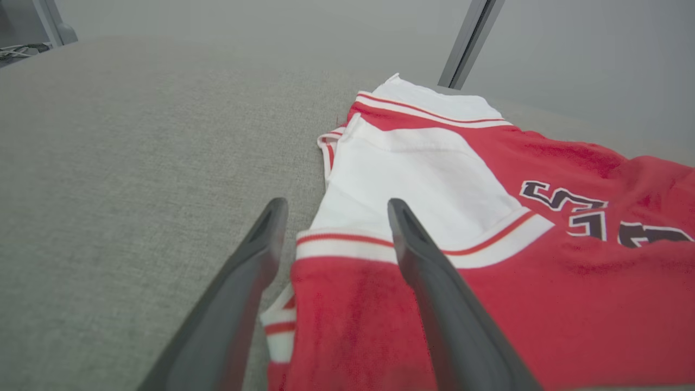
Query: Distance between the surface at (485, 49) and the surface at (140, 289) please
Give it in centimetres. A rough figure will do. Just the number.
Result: 75
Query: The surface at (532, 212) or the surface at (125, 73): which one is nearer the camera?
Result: surface at (532, 212)
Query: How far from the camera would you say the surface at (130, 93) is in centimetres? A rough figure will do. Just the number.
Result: 23
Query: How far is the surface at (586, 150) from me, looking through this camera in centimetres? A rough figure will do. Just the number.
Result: 25
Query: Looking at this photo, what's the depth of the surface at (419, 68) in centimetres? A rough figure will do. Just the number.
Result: 66
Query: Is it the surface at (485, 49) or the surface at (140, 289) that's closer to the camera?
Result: surface at (140, 289)
